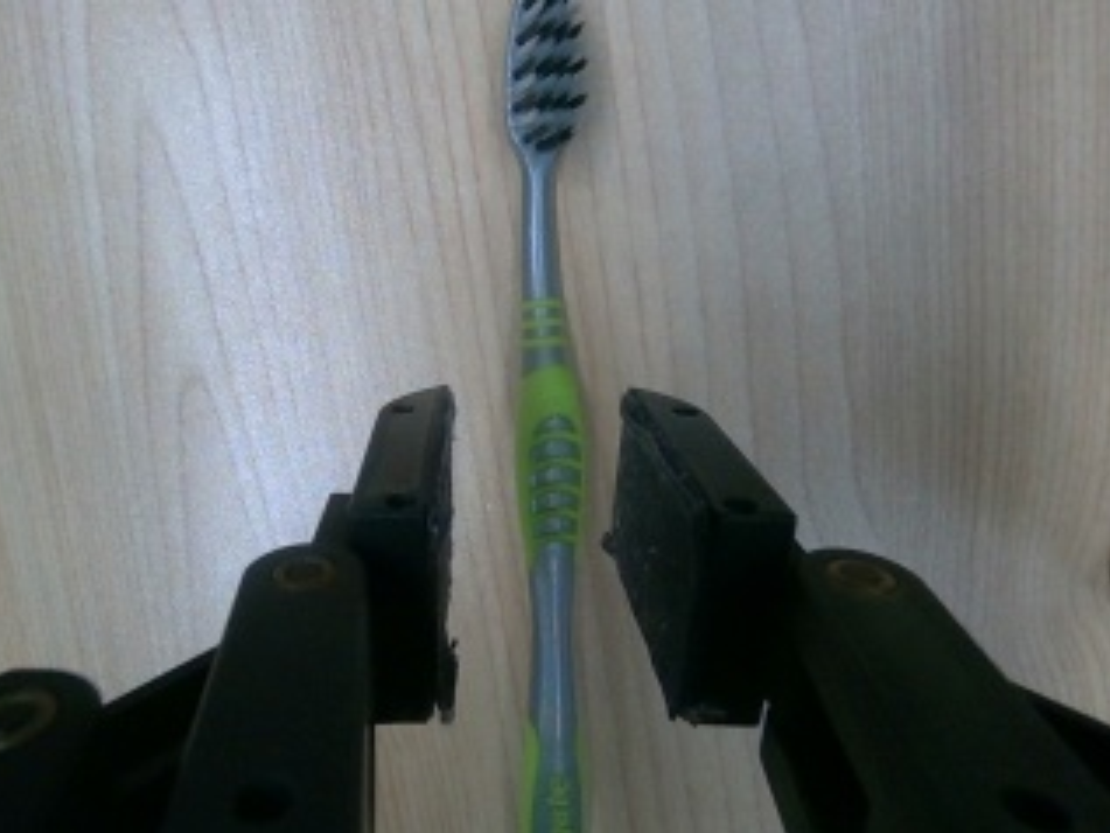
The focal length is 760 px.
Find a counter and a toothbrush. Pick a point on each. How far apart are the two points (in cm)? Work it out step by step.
Counter: pixel (71, 264), depth ≈ 15.0 cm
Toothbrush: pixel (547, 474), depth ≈ 14.0 cm
Difference across the image ≈ 10.2 cm
Depth difference = 15.0 - 14.0 = 1.0 cm
Straight-line distance = sqrt(difference across the image^2 + depth difference^2) = sqrt(10.2^2 + 1.0^2) = 10.2 cm
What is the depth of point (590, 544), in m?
0.154
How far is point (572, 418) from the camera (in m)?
0.138
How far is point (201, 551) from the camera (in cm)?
15.7
